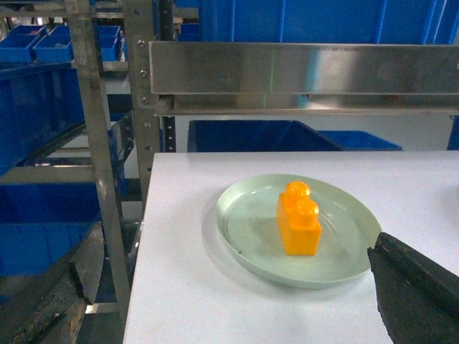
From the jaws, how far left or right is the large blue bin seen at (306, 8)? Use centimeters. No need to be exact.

right: 13 cm

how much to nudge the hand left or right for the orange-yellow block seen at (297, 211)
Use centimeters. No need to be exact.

right: 8 cm

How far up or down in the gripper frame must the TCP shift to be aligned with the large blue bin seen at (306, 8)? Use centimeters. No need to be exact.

up: 4 cm

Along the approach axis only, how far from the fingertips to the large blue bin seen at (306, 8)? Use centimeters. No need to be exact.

41 cm

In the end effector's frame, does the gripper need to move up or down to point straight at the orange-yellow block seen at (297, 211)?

down

